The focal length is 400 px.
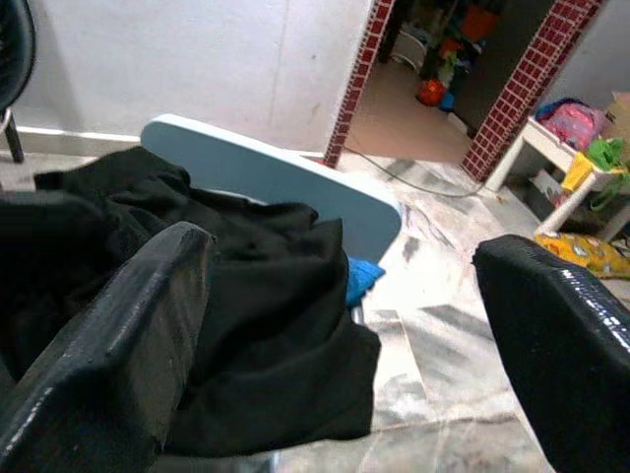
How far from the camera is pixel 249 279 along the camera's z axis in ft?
1.085

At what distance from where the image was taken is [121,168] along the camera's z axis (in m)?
0.399

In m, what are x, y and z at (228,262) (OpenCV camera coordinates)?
(-0.080, 0.028, 0.367)

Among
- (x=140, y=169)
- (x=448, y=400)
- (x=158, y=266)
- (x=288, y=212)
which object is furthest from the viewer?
(x=448, y=400)

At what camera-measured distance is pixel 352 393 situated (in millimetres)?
332

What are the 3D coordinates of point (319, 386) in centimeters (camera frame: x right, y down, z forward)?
(0.3, 12.3, 31.7)

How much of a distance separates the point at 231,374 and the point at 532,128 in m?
1.774

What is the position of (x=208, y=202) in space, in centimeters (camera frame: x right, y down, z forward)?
(-13.0, -3.6, 48.3)

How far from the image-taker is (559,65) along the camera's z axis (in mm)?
1588

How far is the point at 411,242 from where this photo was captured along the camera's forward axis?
4.663ft

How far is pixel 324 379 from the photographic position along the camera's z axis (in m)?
0.322

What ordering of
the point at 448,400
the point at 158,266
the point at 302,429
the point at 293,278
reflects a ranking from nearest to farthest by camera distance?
the point at 158,266 → the point at 302,429 → the point at 293,278 → the point at 448,400

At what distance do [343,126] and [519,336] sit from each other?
147.2 centimetres

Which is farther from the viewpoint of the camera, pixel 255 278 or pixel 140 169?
pixel 140 169

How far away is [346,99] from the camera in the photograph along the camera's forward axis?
56.19 inches

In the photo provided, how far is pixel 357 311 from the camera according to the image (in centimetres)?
41.5

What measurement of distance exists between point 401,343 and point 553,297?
3.540 feet

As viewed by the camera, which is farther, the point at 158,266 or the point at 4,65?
the point at 4,65

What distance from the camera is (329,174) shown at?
0.507 m

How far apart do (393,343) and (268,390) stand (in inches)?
33.28

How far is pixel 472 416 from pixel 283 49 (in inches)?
47.00

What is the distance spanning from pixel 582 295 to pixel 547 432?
27 mm

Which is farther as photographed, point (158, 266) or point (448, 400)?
point (448, 400)
